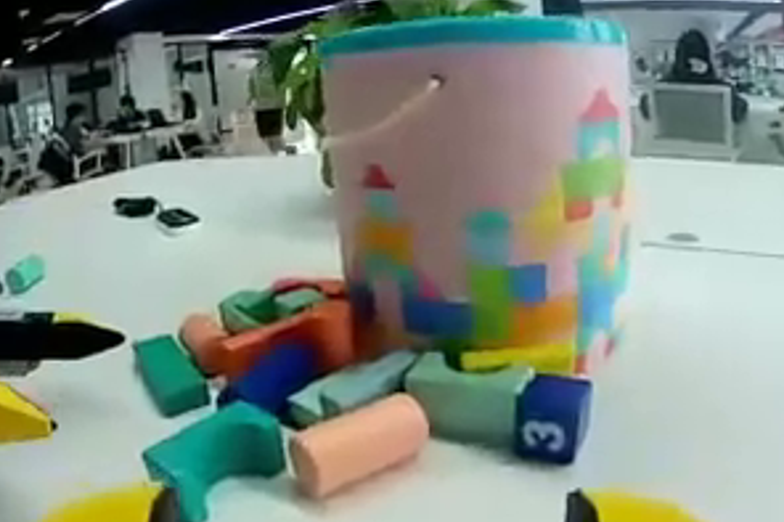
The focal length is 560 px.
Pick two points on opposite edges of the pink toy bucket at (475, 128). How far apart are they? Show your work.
Physical size: about 16.7 cm
Edges: (337, 196), (626, 196)
Size in pixels = 626 - 337 = 289 px
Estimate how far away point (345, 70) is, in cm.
29.4
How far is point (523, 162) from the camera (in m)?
0.261
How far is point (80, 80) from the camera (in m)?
5.423
